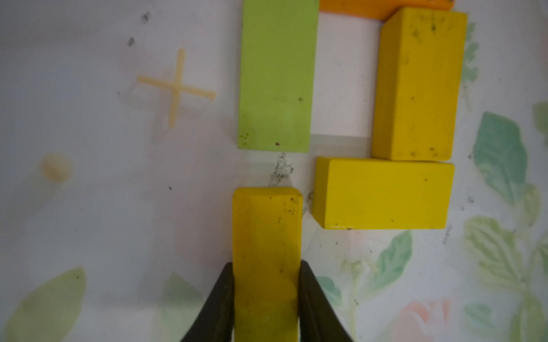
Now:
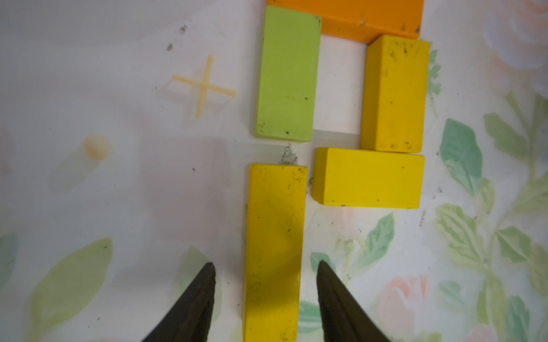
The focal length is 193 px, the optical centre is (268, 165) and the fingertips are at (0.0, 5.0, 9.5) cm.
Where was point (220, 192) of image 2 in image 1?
[202, 213]
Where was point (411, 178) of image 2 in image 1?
[436, 192]
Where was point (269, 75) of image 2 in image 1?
[252, 71]
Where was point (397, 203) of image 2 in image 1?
[417, 223]
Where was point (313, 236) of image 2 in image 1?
[314, 258]
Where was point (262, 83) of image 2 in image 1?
[243, 82]
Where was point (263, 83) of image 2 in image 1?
[244, 82]
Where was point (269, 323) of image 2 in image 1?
out of view
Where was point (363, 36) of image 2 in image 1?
[376, 11]
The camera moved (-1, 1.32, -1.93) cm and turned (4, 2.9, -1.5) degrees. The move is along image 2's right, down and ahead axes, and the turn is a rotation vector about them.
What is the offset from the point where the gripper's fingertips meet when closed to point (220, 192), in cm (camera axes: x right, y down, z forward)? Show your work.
Match in image 1: (202, 213)
Lens distortion: small
Without the rotation = (202, 213) rotated by (-4, -2.9, 1.5) degrees = (188, 227)
Parallax in y = 227 - 192 = 35 px
Pixels from centre = 227 - 165 = 62 px
Depth = (focal length · move down - pixels from centre · move ahead) / parallax = (193 · 1.32 - 62 · (-1.93)) / 35 = (254.76 - (-119.66)) / 35 = 374.42 / 35 = 10.7 cm
Right of the camera = (x - centre x) · depth / focal length = (220 - 268) · 10.7 / 193 = -2.7 cm
Down from the camera = (y - centre y) · depth / focal length = (192 - 165) · 10.7 / 193 = 1.5 cm
From the fingertips = (right, down, depth) - fingertips = (-2.7, 1.5, 10.7) - (0.0, 5.0, 9.5) = (-2.7, -3.5, 1.2) cm
Would closing now pinch that exact spot? no
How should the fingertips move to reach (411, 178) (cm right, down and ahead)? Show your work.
Match in image 1: (436, 192)
Lens distortion: small
Without the rotation = (436, 192) rotated by (-4, -2.9, 1.5) degrees = (421, 209)
Parallax in y = 209 - 178 = 31 px
Pixels from centre = 209 - 165 = 44 px
Depth = (focal length · move down - pixels from centre · move ahead) / parallax = (193 · 1.32 - 44 · (-1.93)) / 31 = (254.76 - (-84.92)) / 31 = 339.68 / 31 = 11.0 cm
Right of the camera = (x - centre x) · depth / focal length = (411 - 268) · 11.0 / 193 = 8.2 cm
Down from the camera = (y - centre y) · depth / focal length = (178 - 165) · 11.0 / 193 = 0.7 cm
From the fingertips = (right, down, depth) - fingertips = (8.2, 0.7, 11.0) - (0.0, 5.0, 9.5) = (8.2, -4.3, 1.5) cm
Would closing now pinch that exact spot? no
